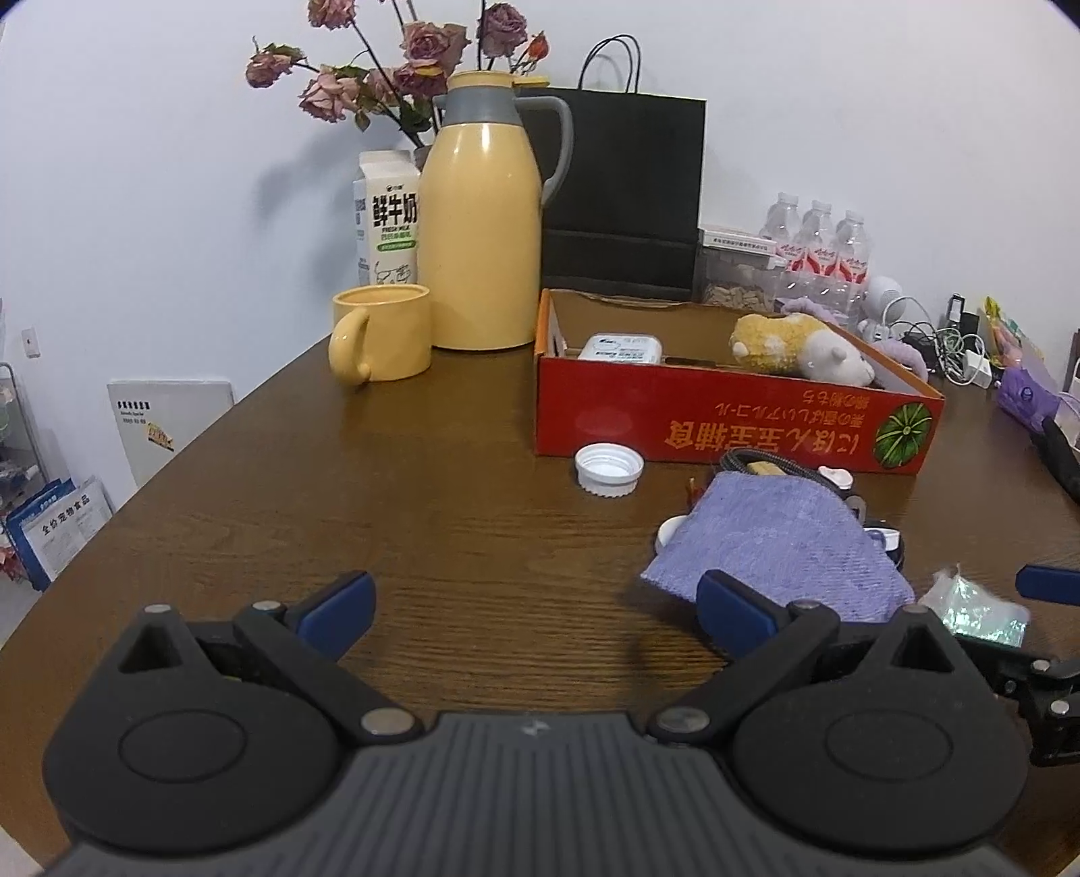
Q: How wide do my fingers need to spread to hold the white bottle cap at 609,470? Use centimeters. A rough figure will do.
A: 4 centimeters
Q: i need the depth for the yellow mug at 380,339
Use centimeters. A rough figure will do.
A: 42 centimeters
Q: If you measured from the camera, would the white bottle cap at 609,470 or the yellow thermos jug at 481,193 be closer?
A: the white bottle cap
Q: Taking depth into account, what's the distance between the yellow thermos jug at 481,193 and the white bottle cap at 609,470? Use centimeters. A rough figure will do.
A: 32 centimeters
